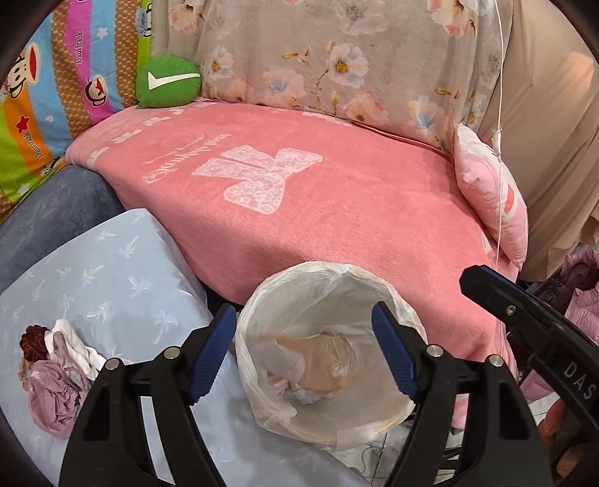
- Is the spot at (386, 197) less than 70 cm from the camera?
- Yes
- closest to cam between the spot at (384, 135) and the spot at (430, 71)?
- The spot at (430, 71)
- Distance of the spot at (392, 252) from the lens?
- 36.1 cm
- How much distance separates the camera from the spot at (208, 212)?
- 36.9 cm
